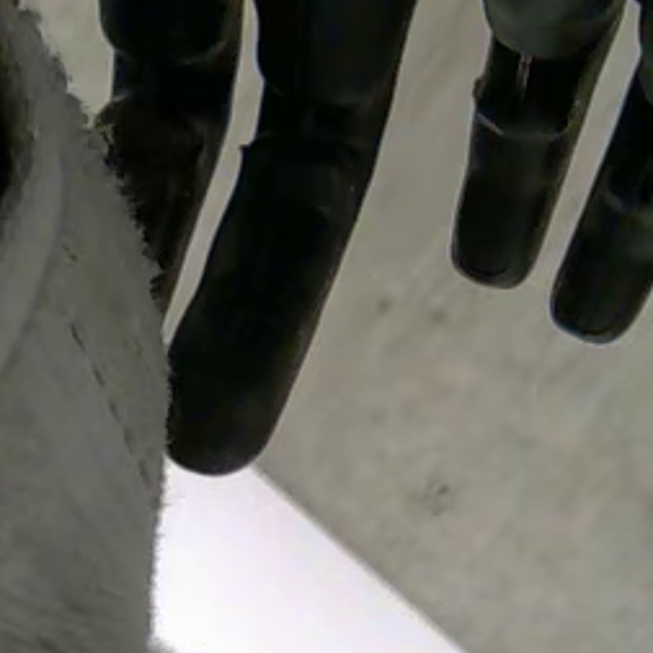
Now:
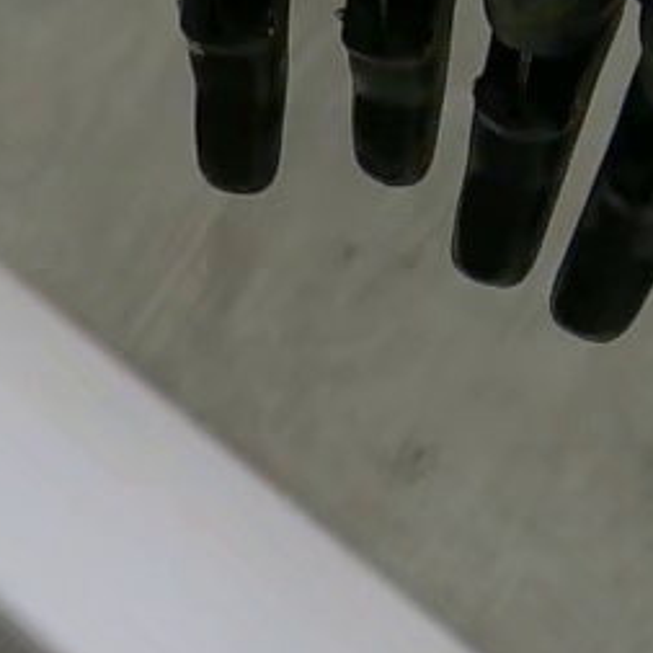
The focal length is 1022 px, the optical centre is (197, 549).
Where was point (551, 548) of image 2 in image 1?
[561, 582]
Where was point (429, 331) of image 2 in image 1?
[455, 380]
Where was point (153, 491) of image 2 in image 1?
[200, 527]
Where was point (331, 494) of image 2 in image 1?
[362, 525]
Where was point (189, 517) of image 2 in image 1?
[232, 551]
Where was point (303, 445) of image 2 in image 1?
[337, 479]
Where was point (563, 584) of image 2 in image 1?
[572, 616]
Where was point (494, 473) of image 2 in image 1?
[511, 512]
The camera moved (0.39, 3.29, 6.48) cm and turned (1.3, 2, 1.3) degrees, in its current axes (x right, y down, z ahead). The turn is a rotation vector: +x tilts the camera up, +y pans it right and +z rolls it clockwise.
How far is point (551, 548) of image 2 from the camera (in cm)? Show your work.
Match in image 1: (561, 582)
Lens distortion: small
Corrected for the turn = (561, 582) rotated by (-1.3, -2, -1.3) degrees = (522, 597)
Shift in y = 597 - 548 = 49 px
Pixels from centre = 597 - 549 = 48 px
Depth = (focal length * move down - pixels from centre * move ahead) / shift = (1022 * 3.29 - 48 * 6.48) / 49 = (3362.38 - 311.04) / 49 = 3051.34 / 49 = 62.3 cm
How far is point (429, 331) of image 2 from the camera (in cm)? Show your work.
Match in image 1: (455, 380)
Lens distortion: small
Corrected for the turn = (455, 380) rotated by (-1.3, -2, -1.3) degrees = (413, 400)
Shift in y = 400 - 331 = 69 px
Pixels from centre = 400 - 549 = -149 px
Depth = (focal length * move down - pixels from centre * move ahead) / shift = (1022 * 3.29 - (-149) * 6.48) / 69 = (3362.38 - (-965.52)) / 69 = 4327.9 / 69 = 62.7 cm
